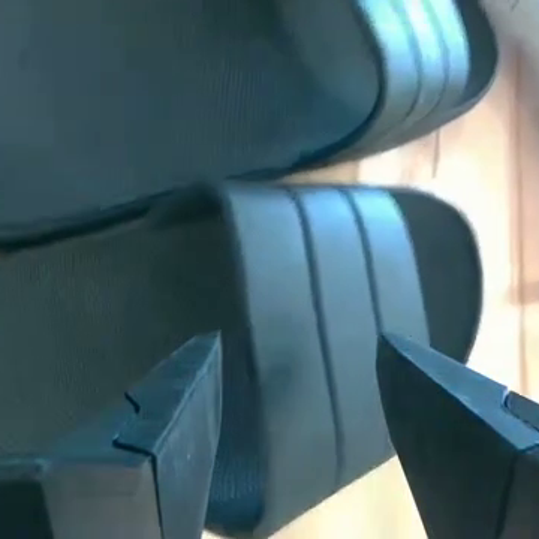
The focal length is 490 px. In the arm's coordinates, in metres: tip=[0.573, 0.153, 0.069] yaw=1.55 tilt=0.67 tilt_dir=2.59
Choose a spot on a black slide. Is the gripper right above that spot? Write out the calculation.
Black slide: at (285, 300)
Going straight down, the gripper lands at: (298, 351)
Gap right in the image ≈ -0.004 m
Gap up in the image ≈ 0.012 m
Image right, in the arm's axes = (cos(yaw), sin(yaw)) = (cos(1.55), sin(1.55)) = (0.021, 1.000)
Image up, in the arm's axes = (-sin(yaw), cos(yaw)) = (-1.000, 0.021)
Move = gap right × image right + gap up × image up = -0.004 × (0.021, 1.000) + 0.012 × (-1.000, 0.021) = (-0.012, -0.004) m
Target = tip + move = (0.573, 0.153) + (-0.012, -0.004) = (0.561, 0.149) m
Length of the move = √((-0.012)² + (-0.004)²) = 0.013 m
Lined up (within 0.02 m)? 0.013 < 0.02, so yes
